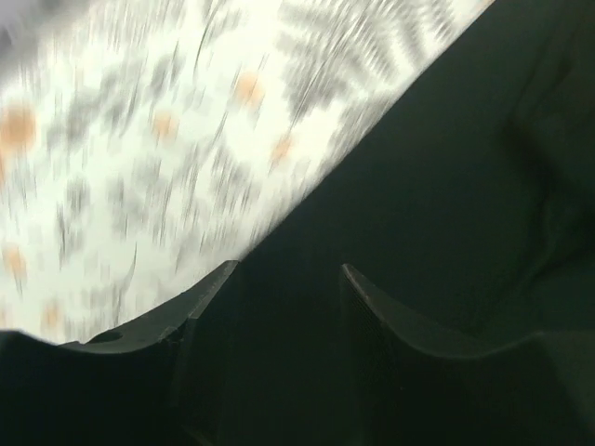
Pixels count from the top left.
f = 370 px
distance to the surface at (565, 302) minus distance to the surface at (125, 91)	-4.2 centimetres
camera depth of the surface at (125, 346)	6.5 centimetres
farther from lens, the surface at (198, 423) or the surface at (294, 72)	The surface at (294, 72)
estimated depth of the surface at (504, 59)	19.4 centimetres
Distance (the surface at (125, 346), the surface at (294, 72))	19.3 centimetres
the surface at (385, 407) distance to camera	7.5 centimetres
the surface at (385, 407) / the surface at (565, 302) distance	16.9 centimetres
